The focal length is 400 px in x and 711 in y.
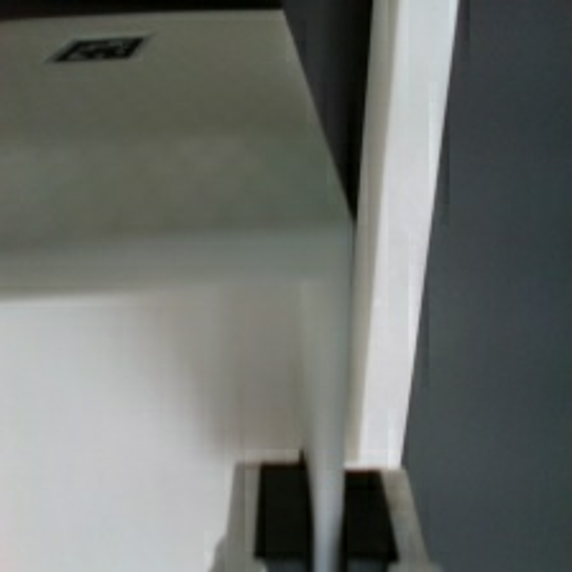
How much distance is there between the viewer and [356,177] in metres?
0.18

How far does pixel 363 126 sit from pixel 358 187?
1.5 cm

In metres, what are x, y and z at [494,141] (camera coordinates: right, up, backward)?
(0.092, 0.036, -0.183)

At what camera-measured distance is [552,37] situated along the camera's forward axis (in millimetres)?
173

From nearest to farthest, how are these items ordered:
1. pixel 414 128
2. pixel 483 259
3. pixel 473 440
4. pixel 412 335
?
pixel 414 128 → pixel 412 335 → pixel 483 259 → pixel 473 440

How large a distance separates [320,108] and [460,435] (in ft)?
0.44

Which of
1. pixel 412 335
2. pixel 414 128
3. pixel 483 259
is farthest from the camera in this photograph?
pixel 483 259

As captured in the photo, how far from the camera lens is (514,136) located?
0.18 meters

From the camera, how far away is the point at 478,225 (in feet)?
0.63

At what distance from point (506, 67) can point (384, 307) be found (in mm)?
80

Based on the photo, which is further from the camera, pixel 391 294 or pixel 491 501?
pixel 491 501

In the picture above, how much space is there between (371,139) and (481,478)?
0.14 meters

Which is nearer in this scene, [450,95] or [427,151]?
[427,151]

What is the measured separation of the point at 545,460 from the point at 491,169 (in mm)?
117

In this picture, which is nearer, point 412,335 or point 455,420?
point 412,335

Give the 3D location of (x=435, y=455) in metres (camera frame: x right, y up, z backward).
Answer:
(0.082, -0.055, -0.228)

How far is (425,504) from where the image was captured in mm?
237

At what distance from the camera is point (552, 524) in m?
0.25

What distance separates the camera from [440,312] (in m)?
0.20

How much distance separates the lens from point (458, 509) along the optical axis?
0.789 ft

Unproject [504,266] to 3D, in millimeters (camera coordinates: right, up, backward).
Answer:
(106, 4, -201)

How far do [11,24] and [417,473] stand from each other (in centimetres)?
22.5

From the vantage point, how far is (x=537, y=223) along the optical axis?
0.20 metres
